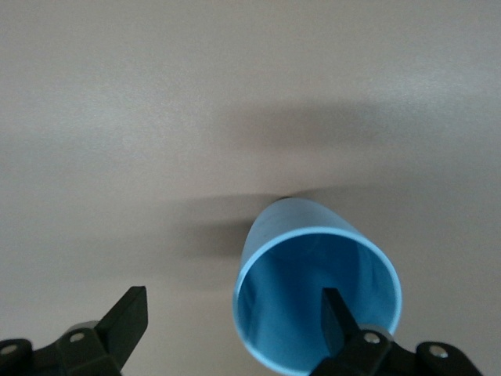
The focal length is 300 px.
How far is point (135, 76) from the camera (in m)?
0.208
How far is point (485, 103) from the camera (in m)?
0.217
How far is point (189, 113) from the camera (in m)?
0.214
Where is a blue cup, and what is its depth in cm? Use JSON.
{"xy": [301, 250], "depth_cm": 23.4}
